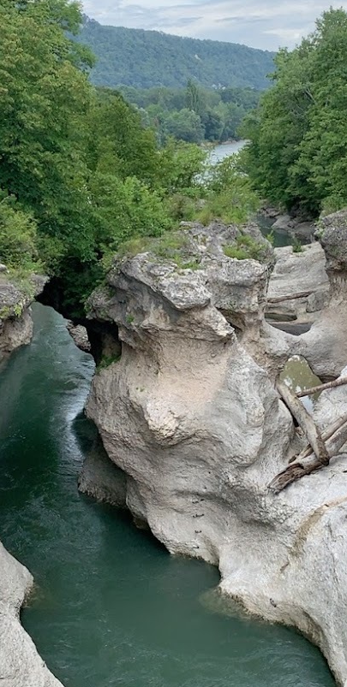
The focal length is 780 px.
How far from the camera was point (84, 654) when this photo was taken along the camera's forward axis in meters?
14.5

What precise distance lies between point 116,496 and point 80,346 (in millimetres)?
7172

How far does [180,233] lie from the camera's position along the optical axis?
726 inches

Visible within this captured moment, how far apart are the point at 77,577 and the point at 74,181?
9560mm

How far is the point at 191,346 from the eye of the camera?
17289 millimetres

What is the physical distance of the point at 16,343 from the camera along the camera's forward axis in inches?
631

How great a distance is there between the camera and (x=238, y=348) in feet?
57.3

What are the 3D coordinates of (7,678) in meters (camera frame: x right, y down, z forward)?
(-2.40, 4.87, 11.37)

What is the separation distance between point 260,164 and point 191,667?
1667 inches

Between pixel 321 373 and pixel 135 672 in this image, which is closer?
pixel 135 672

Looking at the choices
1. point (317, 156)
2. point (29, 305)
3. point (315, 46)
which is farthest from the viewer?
point (315, 46)

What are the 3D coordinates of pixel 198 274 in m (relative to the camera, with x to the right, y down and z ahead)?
(0.54, -1.48, 16.89)

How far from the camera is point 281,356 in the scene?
64.0 ft

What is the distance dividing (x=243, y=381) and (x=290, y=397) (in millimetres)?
1375

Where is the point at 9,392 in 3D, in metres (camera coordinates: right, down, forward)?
(-6.07, 1.84, 29.52)

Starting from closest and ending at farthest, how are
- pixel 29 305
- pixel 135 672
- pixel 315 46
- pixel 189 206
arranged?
pixel 135 672
pixel 29 305
pixel 189 206
pixel 315 46

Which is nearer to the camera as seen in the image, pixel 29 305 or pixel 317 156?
pixel 29 305

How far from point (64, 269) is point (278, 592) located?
33.7 feet

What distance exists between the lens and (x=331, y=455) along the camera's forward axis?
54.2 ft

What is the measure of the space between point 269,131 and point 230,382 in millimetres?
34230

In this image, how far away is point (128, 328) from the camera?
1801cm

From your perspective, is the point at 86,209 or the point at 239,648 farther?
the point at 86,209

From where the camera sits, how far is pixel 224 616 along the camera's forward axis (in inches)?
608
